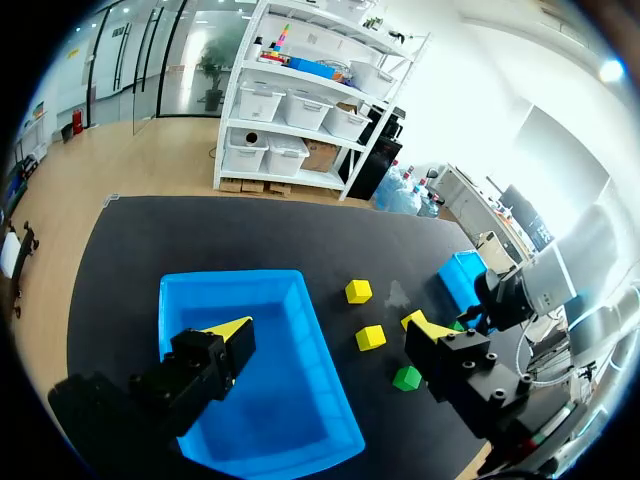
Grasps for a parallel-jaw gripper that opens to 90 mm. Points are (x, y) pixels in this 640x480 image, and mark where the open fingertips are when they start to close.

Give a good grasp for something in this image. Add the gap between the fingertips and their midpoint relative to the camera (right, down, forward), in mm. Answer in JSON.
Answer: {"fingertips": [[366, 324], [377, 354]], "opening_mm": 52, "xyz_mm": [65, 147, 298]}

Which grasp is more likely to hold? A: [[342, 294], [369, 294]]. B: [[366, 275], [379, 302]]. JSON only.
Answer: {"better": "A", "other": "misses"}

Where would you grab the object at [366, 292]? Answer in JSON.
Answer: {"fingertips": [[344, 276], [363, 313]]}

